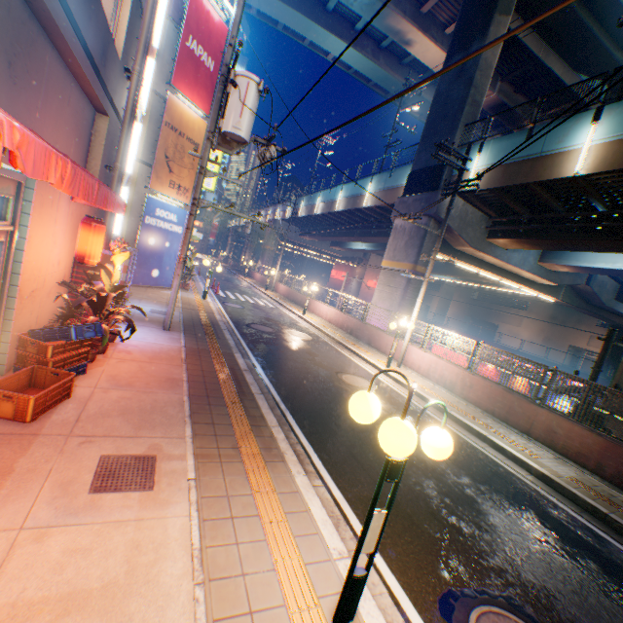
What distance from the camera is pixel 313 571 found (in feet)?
10.8

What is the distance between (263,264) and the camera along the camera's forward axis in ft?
154

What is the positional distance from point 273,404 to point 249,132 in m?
7.52

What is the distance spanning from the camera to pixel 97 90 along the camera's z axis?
654 centimetres

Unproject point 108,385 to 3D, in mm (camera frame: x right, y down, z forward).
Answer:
(-3759, 1379, 5770)

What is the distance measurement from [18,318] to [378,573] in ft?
21.7

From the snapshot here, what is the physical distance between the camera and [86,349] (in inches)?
229

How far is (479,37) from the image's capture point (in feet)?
55.4

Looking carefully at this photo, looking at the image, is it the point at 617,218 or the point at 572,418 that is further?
the point at 617,218

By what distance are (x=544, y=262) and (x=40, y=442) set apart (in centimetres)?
2576

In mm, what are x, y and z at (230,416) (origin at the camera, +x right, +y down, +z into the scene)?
(-1543, 1987, 5914)

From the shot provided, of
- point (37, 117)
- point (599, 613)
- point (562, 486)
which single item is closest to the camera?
point (599, 613)

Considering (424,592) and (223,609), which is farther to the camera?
(424,592)

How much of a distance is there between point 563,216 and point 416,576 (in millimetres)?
17315

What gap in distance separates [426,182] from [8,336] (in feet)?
63.2

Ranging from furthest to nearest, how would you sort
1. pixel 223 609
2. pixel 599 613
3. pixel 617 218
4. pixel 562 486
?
pixel 617 218
pixel 562 486
pixel 599 613
pixel 223 609

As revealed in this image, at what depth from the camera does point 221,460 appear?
4.61 meters

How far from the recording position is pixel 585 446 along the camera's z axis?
828cm

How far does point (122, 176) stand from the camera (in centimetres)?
909

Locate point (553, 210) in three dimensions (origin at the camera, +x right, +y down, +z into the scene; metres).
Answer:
(11.78, -4.90, 15.16)

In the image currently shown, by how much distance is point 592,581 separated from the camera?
15.1 feet

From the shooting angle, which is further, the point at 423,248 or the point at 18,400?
the point at 423,248

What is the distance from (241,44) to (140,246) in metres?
10.1
